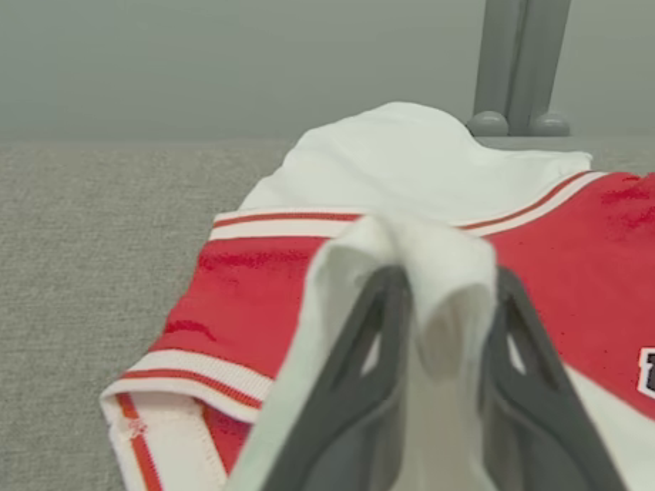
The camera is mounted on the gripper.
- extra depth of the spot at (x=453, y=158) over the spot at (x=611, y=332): 8.9 centimeters.
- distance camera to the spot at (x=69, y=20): 57.3 centimeters.
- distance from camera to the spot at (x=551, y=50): 61.0 centimeters.
